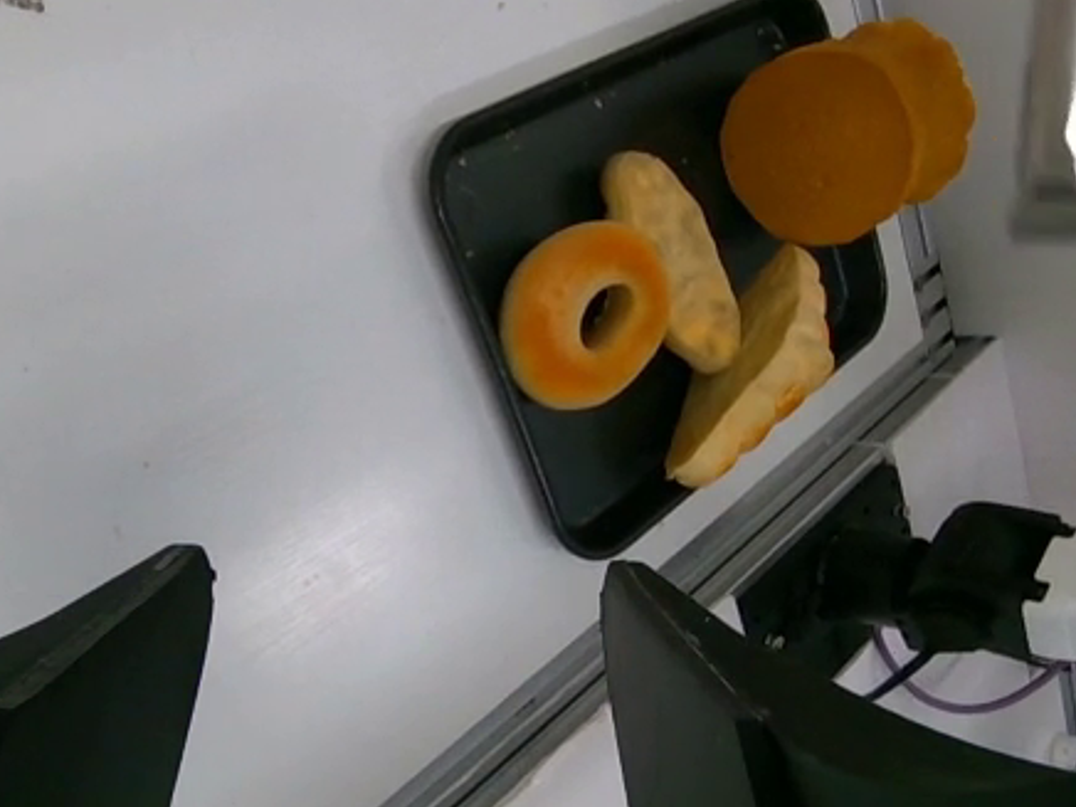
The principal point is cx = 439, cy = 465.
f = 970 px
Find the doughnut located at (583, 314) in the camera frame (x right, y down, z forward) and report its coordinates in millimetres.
74, -78, 502

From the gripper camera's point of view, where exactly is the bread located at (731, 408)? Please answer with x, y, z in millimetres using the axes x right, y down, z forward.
160, -31, 531

